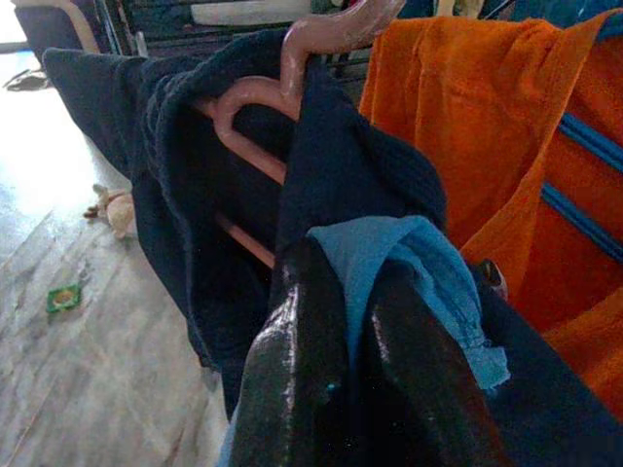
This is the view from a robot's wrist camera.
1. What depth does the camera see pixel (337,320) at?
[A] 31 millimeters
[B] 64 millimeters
B
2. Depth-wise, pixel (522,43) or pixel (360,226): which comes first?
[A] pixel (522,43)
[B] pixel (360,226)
B
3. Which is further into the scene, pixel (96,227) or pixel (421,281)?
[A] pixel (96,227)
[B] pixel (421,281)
A
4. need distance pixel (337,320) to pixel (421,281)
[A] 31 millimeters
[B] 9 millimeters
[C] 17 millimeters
A
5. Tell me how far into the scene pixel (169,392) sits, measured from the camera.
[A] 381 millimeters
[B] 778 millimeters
B
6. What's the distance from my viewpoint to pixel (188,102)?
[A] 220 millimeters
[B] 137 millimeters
B
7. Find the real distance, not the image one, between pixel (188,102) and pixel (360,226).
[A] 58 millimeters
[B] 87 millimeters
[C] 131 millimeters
B
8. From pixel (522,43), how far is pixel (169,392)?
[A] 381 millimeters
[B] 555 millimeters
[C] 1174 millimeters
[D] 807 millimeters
D
